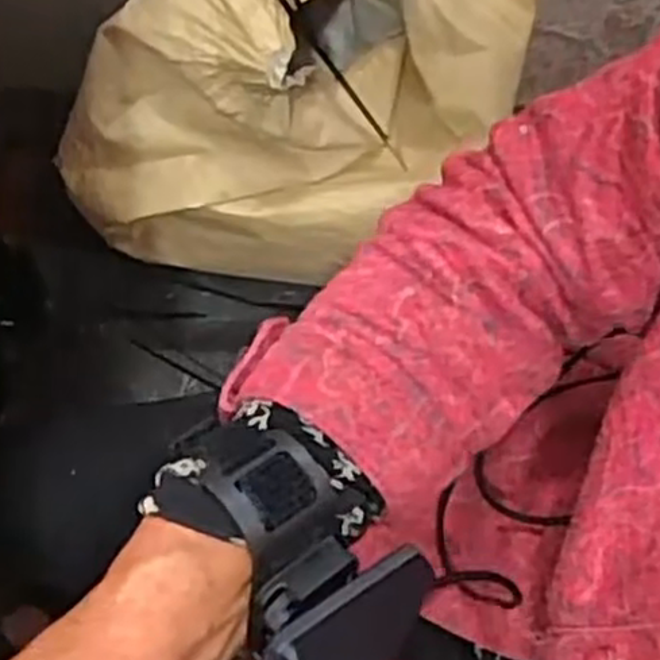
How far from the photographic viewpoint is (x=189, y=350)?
117.1 centimetres

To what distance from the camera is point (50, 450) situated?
1.965ft

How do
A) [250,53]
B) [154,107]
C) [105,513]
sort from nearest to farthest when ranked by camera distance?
1. [105,513]
2. [250,53]
3. [154,107]

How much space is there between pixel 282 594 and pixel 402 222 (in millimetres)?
139

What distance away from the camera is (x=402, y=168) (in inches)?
35.20

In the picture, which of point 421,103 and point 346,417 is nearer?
point 346,417

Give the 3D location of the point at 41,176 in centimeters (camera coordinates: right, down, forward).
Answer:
(-37.4, -19.8, 119.1)

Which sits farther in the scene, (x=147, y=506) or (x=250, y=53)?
(x=250, y=53)

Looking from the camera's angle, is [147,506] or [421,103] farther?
[421,103]

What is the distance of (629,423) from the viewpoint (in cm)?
33.5

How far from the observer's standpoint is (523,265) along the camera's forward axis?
0.332 meters

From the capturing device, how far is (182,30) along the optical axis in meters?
0.719

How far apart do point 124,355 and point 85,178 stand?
31.5 centimetres

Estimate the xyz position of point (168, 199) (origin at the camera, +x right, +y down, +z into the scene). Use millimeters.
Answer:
(-151, -120, 860)

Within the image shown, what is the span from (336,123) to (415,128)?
78mm

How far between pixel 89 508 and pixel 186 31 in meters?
0.367

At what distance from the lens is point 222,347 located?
1.172m

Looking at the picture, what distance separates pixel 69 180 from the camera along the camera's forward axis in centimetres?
91.9

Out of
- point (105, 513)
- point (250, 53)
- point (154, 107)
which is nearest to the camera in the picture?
point (105, 513)

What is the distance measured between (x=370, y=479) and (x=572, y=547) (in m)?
0.081

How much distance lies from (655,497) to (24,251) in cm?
94.9

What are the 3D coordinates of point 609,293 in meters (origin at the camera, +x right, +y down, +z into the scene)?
(0.095, -0.012, 0.330)

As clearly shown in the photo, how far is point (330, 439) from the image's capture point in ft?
0.982
